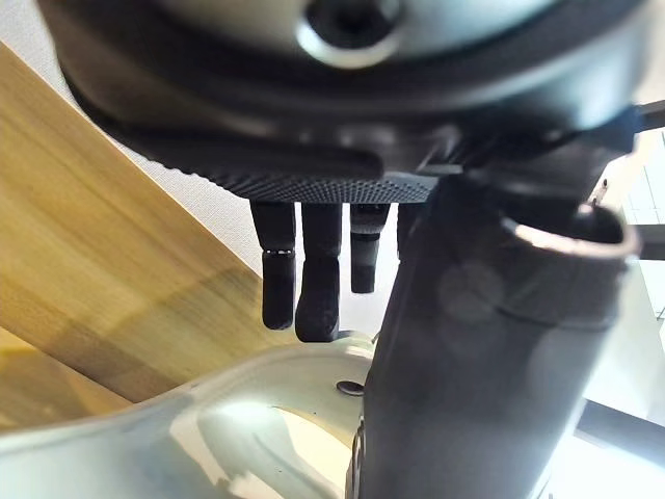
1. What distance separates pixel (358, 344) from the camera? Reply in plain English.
It's roughly 10.4 centimeters from the lens.
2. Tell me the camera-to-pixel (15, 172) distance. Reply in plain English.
It's roughly 8.6 centimeters from the lens.
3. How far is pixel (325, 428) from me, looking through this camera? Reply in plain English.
The camera is 12.9 centimeters from pixel (325, 428).
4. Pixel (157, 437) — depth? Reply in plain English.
Looks like 9.8 centimeters.
